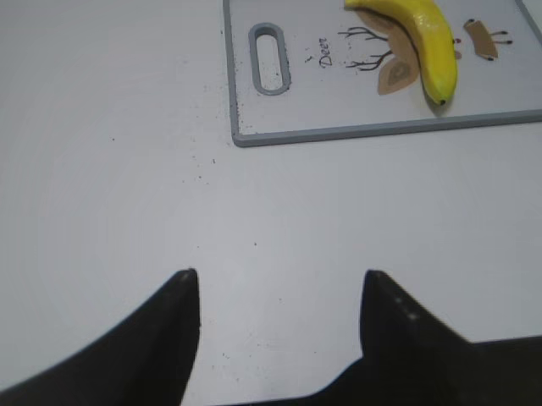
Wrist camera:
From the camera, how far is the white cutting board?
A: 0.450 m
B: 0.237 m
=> A
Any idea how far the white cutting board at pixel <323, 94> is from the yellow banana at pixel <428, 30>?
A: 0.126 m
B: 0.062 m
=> A
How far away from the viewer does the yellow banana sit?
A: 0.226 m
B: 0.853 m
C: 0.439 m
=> C
